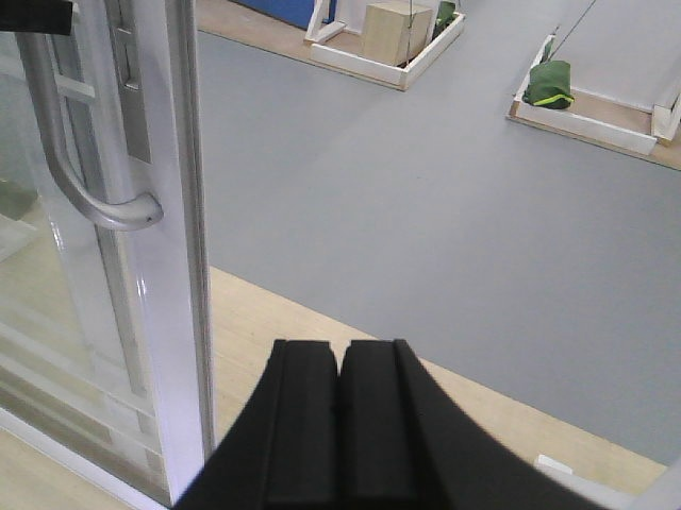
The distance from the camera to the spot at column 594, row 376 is 1.35 m.
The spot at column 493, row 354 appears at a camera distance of 1.37 m.
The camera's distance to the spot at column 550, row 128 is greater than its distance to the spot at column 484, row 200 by 0.50 m.
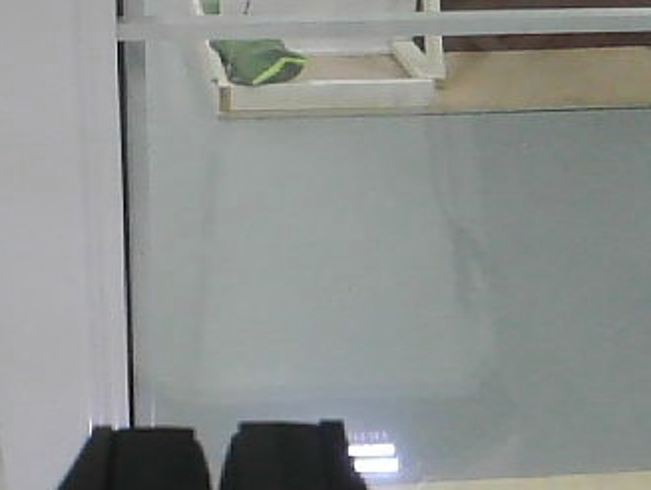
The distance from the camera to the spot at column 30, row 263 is 0.52 m.
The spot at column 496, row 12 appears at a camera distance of 0.52 m.
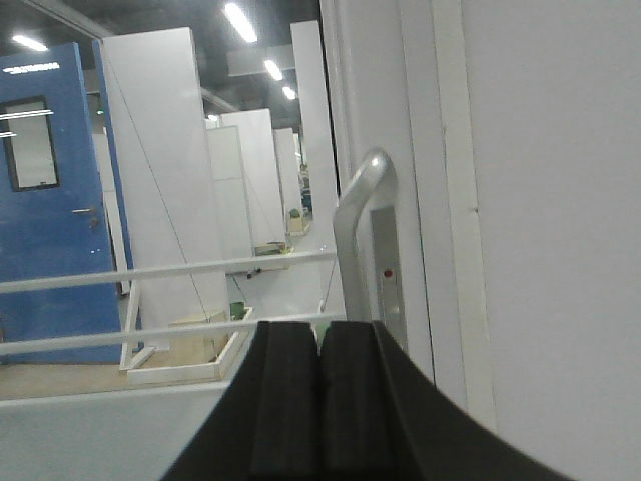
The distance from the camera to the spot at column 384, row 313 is 0.51 m.
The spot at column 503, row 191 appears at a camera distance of 0.50 m.
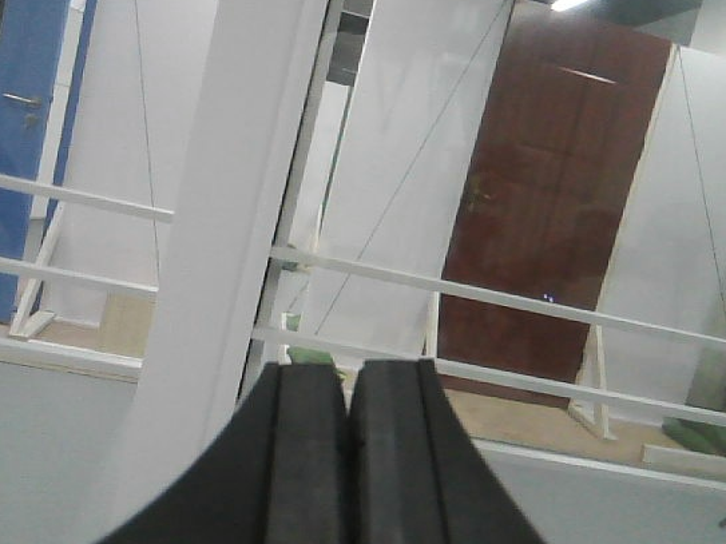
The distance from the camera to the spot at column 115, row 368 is 0.56 m.
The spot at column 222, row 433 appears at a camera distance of 0.09 m.
